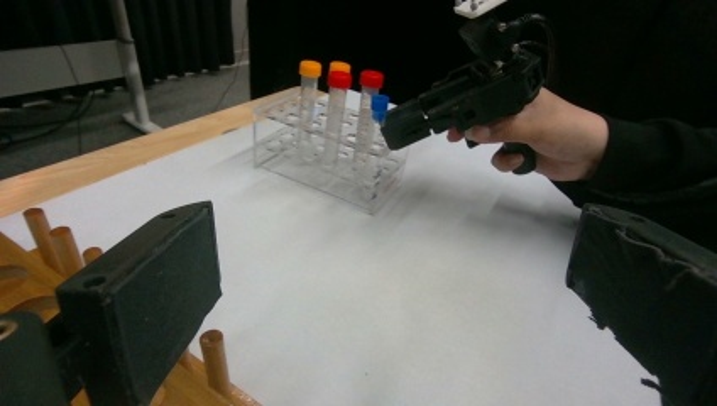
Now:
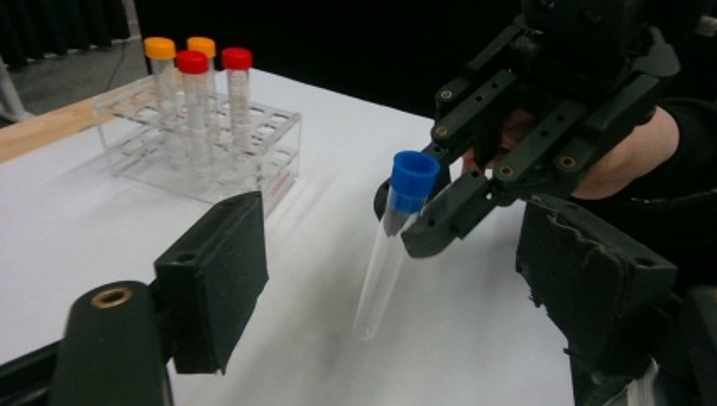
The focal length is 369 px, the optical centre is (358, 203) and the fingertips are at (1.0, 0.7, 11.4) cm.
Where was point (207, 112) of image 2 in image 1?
[340, 120]
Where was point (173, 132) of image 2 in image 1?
[314, 134]
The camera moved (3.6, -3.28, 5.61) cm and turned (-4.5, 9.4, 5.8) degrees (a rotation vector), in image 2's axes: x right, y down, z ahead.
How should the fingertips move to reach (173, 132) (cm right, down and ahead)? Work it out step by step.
In image 1: (314, 134)
Lens distortion: small
Corrected for the turn = (314, 134) rotated by (4.5, -9.4, -5.8) degrees = (241, 109)
Disparity in x = 241 - 173 = 68 px
Pixels from centre = 241 - 358 = -117 px
Depth = (focal length * move right - pixels from centre * move ahead) / disparity = (369 * 3.6 - (-117) * 5.61) / 68 = (1328.4 - (-656.37)) / 68 = 1984.77 / 68 = 29.2 cm
Right of the camera = (x - centre x) * depth / focal length = (173 - 358) * 29.2 / 369 = -14.6 cm
Down from the camera = (y - centre y) * depth / focal length = (132 - 203) * 29.2 / 369 = -5.6 cm
Offset = (right, down, depth) - fingertips = (-14.6, -5.6, 29.2) - (1.0, 0.7, 11.4) = (-15.6, -6.3, 17.8) cm
Between the fingers? no
